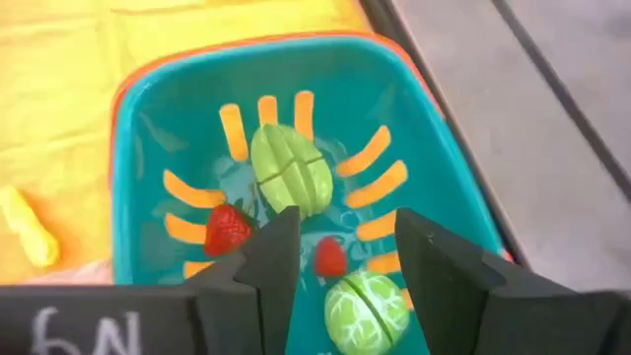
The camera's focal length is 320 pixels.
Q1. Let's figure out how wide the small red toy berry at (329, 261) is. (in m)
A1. 0.022 m

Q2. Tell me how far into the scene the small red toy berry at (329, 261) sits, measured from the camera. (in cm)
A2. 23.1 cm

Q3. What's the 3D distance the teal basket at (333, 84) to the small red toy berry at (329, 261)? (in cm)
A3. 12.3 cm

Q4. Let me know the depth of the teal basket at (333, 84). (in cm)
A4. 20.8 cm

